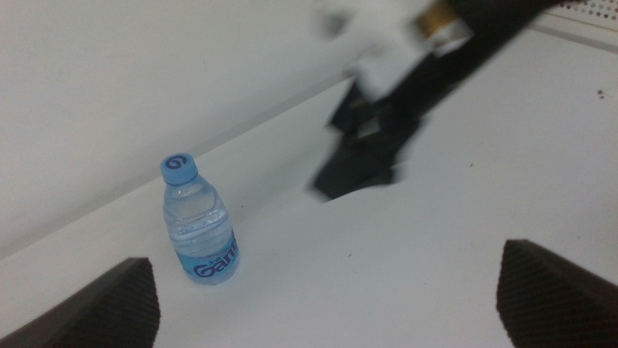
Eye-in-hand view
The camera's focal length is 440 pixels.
measured depth of point (504, 220) ... 20.9 in.
line length point (205, 286) to point (335, 224) ... 6.7 in.
range offset point (442, 141) behind point (335, 224) ... 3.8 in.
